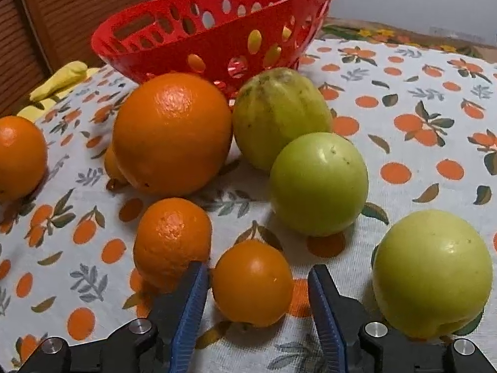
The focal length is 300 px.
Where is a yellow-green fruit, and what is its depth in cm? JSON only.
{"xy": [280, 105], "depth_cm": 15.8}
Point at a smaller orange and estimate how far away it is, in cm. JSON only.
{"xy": [252, 277], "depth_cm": 11.2}
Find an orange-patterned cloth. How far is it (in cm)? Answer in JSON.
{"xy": [452, 132], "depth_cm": 20.2}
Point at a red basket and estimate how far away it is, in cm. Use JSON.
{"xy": [225, 36], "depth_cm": 17.5}
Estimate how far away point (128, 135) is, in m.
0.156
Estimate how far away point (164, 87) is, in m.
0.162
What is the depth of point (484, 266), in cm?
8.5
